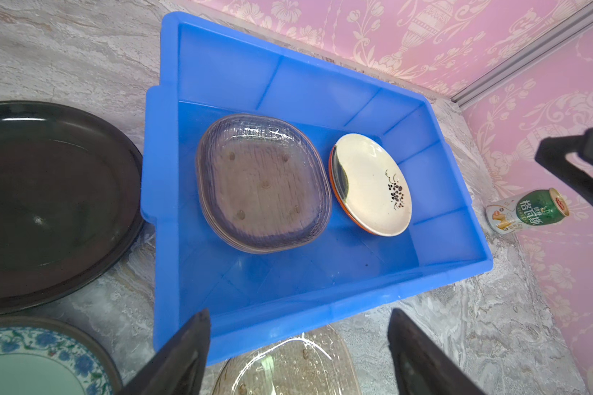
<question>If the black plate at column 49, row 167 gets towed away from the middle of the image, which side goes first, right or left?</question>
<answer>Left</answer>
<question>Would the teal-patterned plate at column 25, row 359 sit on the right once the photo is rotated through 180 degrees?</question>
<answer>Yes</answer>
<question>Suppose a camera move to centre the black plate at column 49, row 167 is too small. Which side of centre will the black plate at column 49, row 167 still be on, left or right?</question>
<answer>Left</answer>
